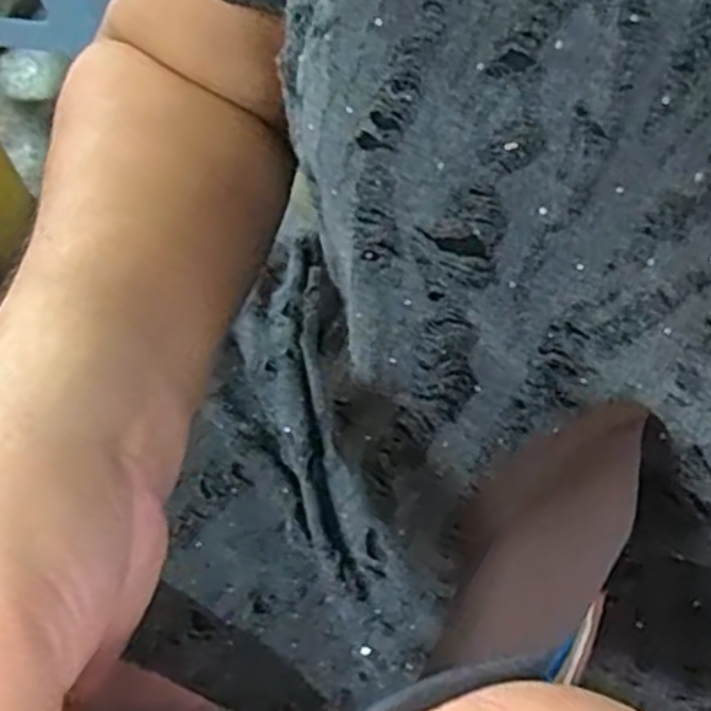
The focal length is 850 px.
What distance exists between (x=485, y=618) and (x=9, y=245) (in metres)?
1.280

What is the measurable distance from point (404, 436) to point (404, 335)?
4.6 centimetres

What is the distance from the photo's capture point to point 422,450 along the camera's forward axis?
29.0 centimetres

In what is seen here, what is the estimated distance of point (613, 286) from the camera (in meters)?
0.219

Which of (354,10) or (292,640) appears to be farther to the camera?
(292,640)

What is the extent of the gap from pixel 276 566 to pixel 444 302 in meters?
0.254

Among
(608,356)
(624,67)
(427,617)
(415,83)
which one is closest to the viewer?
(624,67)

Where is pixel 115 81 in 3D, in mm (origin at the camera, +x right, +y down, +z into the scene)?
(-90, -103, 330)

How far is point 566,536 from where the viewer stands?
25.5cm

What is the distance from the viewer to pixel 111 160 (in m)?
0.291

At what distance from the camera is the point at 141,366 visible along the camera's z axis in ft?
0.750

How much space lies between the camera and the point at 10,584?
160 millimetres

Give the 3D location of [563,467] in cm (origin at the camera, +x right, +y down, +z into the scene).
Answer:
(6.5, 3.5, 26.1)

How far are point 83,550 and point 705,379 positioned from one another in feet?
0.472

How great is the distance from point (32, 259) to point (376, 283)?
100mm

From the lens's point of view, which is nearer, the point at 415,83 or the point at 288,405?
the point at 415,83

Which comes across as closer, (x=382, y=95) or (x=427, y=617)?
(x=382, y=95)

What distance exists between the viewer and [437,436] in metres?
0.284

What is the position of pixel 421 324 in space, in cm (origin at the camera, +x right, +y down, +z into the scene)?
(2.0, -0.9, 25.5)

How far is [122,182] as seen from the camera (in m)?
0.278

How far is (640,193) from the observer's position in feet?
0.652

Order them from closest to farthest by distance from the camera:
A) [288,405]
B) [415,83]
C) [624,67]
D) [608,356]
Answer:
[624,67] < [415,83] < [608,356] < [288,405]
